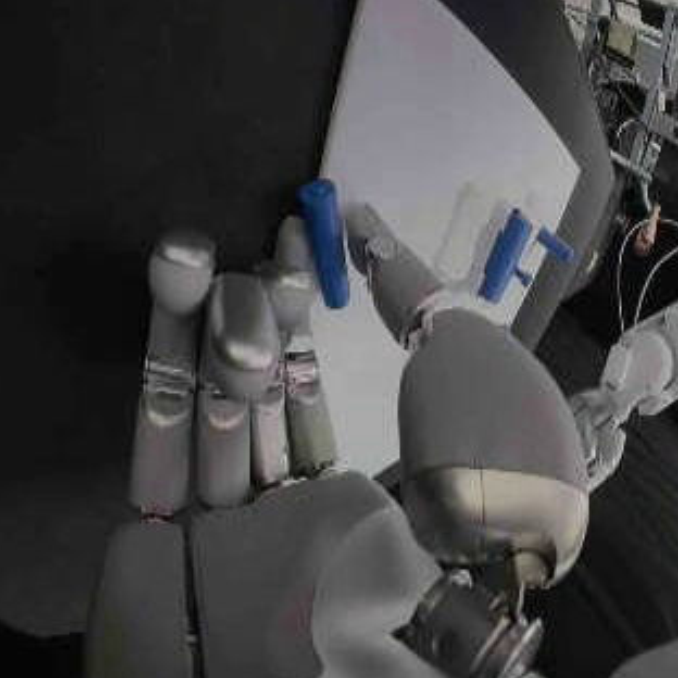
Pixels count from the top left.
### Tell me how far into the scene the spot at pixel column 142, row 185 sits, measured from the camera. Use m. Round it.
about 0.08m

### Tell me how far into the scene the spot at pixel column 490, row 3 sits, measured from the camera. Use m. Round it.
about 0.10m

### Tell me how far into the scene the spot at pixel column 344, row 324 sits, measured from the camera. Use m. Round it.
about 0.18m

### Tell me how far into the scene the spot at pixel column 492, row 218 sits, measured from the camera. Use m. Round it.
about 0.21m

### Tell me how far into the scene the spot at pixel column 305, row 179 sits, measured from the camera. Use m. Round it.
about 0.12m

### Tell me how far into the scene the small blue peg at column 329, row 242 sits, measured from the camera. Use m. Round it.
about 0.12m

